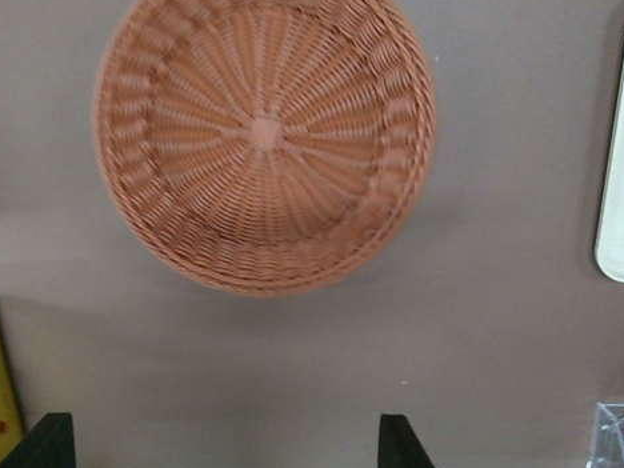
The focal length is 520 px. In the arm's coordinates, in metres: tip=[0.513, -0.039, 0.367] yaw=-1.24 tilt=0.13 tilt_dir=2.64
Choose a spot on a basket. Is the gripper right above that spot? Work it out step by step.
Basket: at (266, 116)
Spot straight below the gripper: (289, 218)
Offset right in the picture ≈ -0.021 m
Offset up in the picture ≈ 0.097 m
Picture right, in the arm's axes = (cos(yaw), sin(yaw)) = (cos(-1.24), sin(-1.24)) = (0.325, -0.946)
Picture up, in the arm's axes = (-sin(yaw), cos(yaw)) = (0.946, 0.325)
Move = offset right × picture right + offset up × picture up = -0.021 × (0.325, -0.946) + 0.097 × (0.946, 0.325) = (0.085, 0.051) m
Goal = tip + move = (0.513, -0.039) + (0.085, 0.051) = (0.598, 0.012) m
Length of the move = √(0.085² + 0.051²) = 0.099 m
Lined up (within 0.02 m)? 0.099 ≥ 0.02, so no
